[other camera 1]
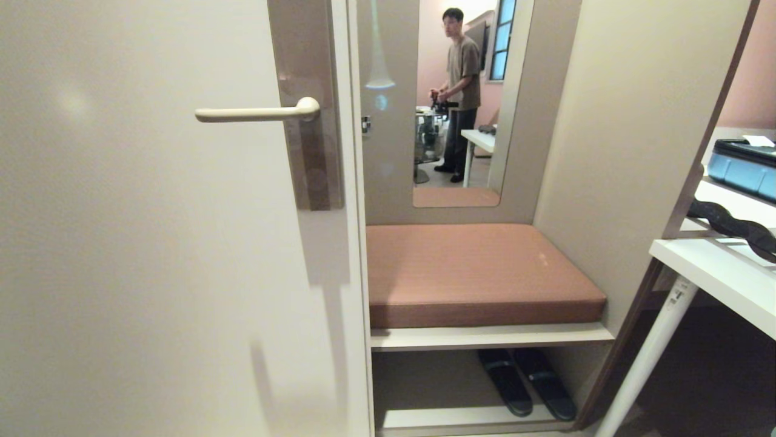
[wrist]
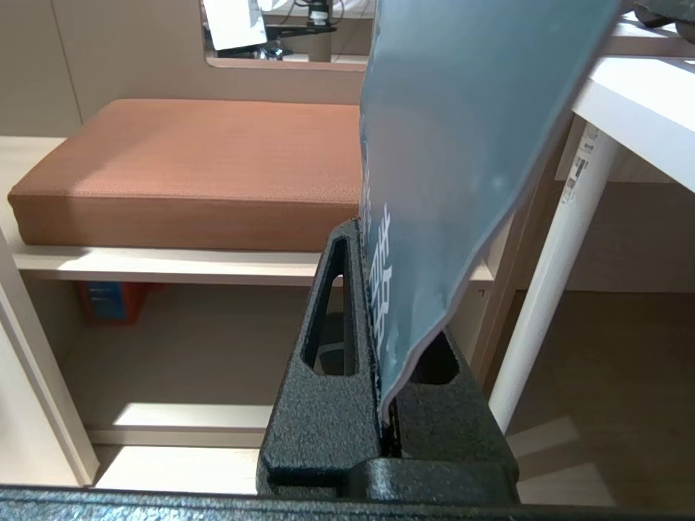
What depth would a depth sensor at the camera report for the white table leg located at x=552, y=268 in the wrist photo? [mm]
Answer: 557 millimetres.
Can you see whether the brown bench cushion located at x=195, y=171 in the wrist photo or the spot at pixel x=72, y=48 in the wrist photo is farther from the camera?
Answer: The spot at pixel x=72, y=48 in the wrist photo.
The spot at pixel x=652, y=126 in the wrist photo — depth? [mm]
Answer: 337 millimetres.
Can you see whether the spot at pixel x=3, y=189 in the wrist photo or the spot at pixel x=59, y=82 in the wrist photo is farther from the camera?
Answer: The spot at pixel x=59, y=82 in the wrist photo.
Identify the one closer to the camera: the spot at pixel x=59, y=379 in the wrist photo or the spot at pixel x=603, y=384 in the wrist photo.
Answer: The spot at pixel x=59, y=379 in the wrist photo.
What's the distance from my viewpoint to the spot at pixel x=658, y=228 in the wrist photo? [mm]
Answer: 1225 millimetres.
